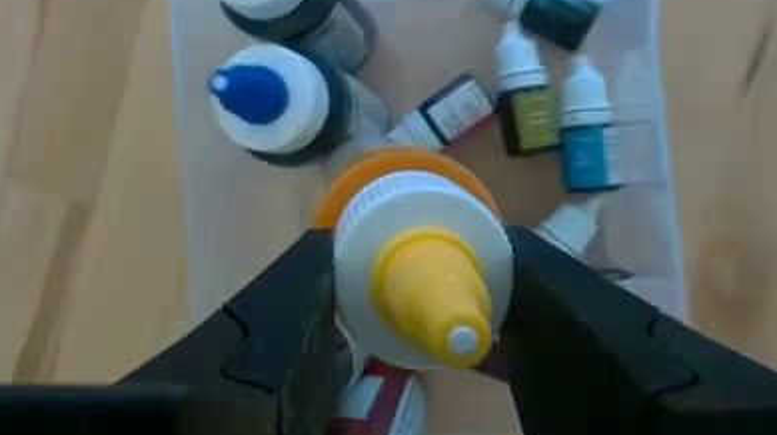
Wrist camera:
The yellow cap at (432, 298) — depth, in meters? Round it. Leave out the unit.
0.08
